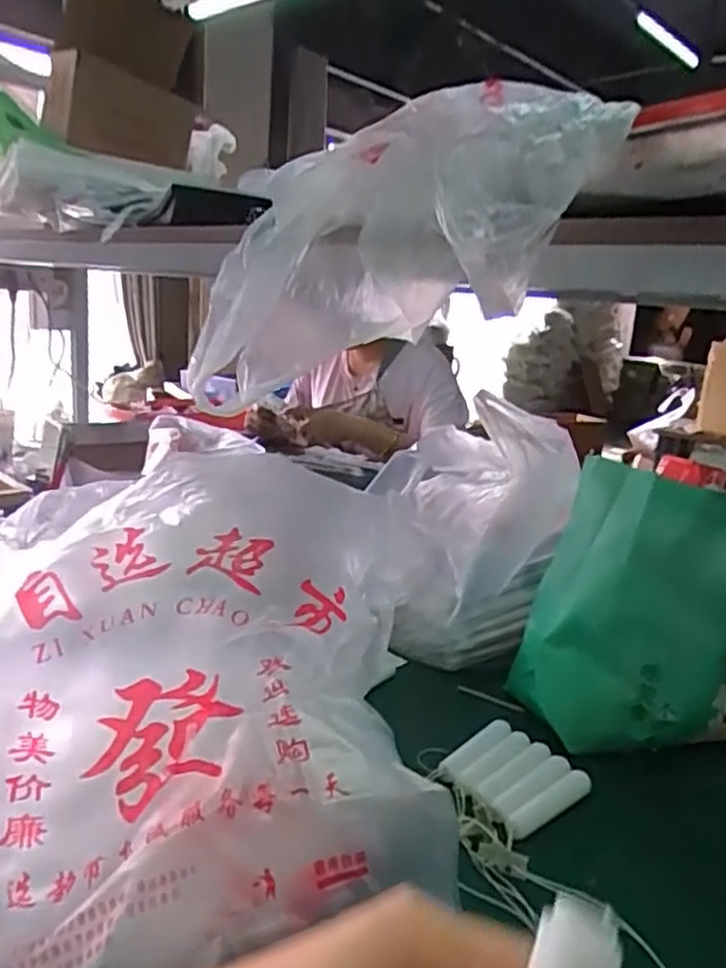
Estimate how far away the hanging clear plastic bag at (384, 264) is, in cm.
52.9
